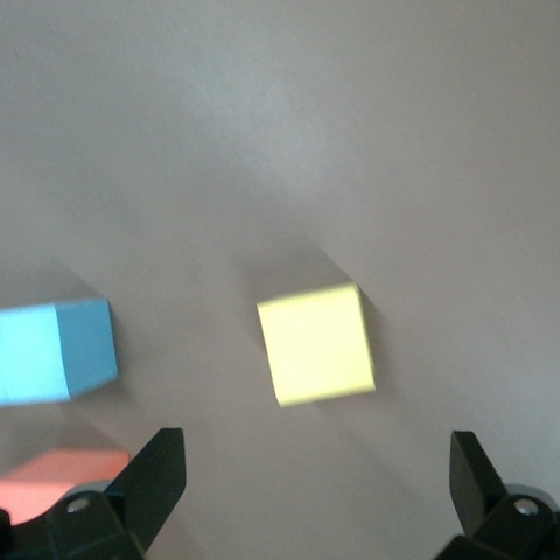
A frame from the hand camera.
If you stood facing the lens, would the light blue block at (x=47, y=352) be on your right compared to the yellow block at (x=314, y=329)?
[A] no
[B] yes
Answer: [B]
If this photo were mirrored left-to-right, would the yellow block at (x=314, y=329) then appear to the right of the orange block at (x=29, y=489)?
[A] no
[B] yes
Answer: [A]
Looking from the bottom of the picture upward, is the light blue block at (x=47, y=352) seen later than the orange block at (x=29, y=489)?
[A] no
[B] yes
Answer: [B]
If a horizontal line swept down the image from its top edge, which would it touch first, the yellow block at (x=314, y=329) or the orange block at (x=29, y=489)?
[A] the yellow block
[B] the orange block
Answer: [A]
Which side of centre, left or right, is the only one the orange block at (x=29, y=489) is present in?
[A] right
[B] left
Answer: [B]
